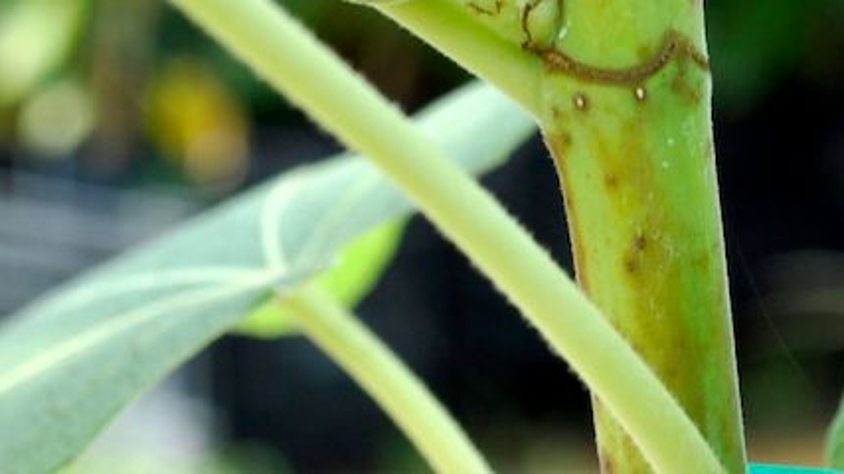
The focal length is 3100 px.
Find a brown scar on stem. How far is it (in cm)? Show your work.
Pixel: (627, 72)
Opposite edges: (542, 64), (706, 58)
Span in pixels = sqrt((706 - 542)^2 + (64 - 58)^2) = 164 px
Actual span ≈ 1.4 cm
Distance = focal length * actual span / span in pixels = 3100 * 1.4 / 164 = 26.5 cm
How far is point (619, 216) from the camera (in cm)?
26.0
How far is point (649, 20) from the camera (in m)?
0.260
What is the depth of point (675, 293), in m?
0.259
